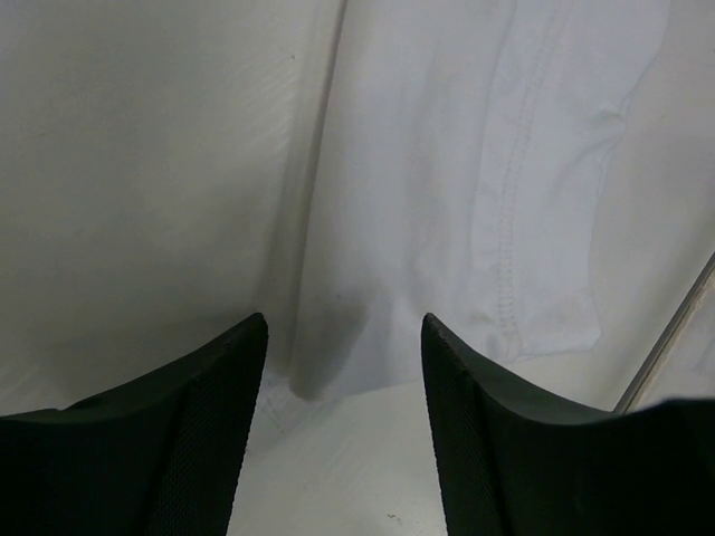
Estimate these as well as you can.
**Question:** How distant is the surface at (370,327) from the surface at (585,78), in cm? No need to be exact. Answer in JSON.
**Answer:** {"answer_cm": 16}

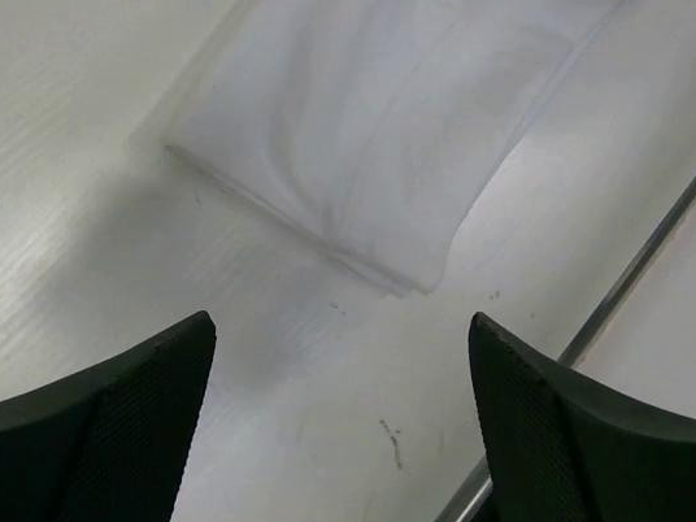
**Question:** How distant is the surface at (96,96) from the surface at (85,449), in cm? No need to be exact. Answer in JSON.
**Answer:** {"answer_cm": 22}

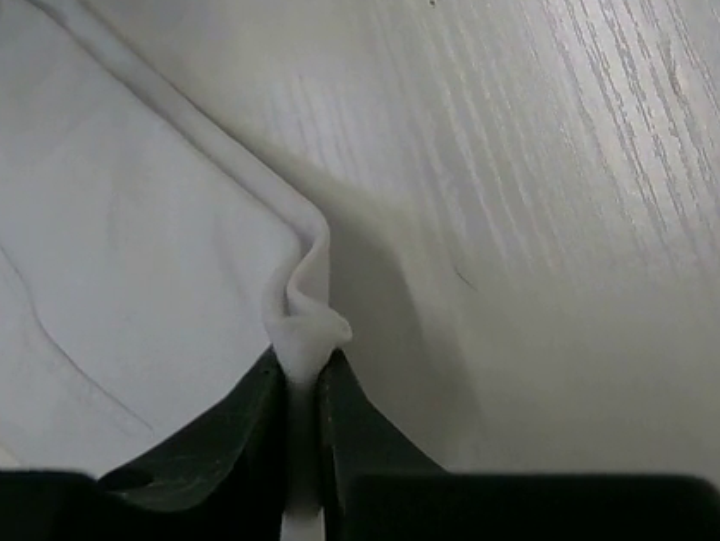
**Question:** How distant is the surface at (672,280) from the surface at (42,425), in cm? No need to be exact. Answer in JSON.
**Answer:** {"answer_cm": 21}

